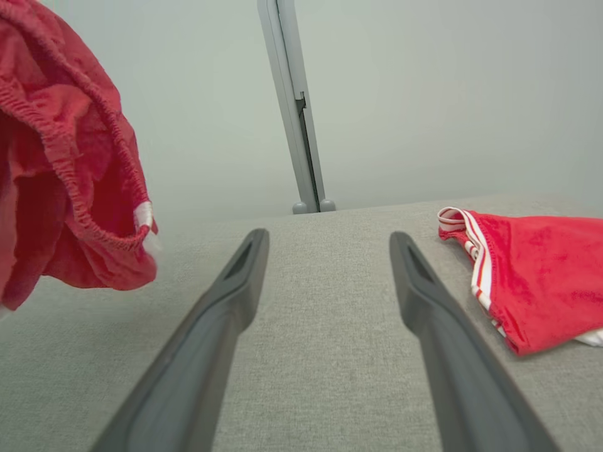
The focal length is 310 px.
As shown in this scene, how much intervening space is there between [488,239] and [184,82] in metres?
0.66

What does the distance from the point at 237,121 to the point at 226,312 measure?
2.225 feet

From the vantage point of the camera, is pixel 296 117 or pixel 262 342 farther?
pixel 296 117

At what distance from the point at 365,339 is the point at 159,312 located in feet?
0.70

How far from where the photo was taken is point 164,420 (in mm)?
54

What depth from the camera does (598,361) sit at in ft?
0.64

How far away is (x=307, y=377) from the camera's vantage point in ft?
0.77

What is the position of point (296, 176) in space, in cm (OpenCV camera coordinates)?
(-1.2, -12.2, 74.2)

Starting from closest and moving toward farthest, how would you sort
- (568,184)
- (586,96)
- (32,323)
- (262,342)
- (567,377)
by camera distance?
(567,377) < (262,342) < (32,323) < (586,96) < (568,184)

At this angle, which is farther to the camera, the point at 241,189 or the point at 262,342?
the point at 241,189

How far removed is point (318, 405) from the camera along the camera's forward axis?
21.7 cm

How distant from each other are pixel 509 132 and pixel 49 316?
0.82 meters

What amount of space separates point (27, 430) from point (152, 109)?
63.5 centimetres

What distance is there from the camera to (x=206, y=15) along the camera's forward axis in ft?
1.95

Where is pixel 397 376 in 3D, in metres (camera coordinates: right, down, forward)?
(0.071, 0.111, 0.221)

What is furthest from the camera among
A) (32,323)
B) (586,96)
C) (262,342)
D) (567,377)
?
(586,96)

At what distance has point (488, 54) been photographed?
0.54 m

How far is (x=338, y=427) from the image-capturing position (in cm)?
20.3

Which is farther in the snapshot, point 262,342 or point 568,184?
point 568,184

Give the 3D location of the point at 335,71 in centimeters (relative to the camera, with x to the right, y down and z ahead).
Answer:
(6.7, -31.2, 60.7)

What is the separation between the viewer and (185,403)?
57 mm

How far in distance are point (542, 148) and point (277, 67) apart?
0.59m

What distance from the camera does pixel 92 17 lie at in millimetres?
627
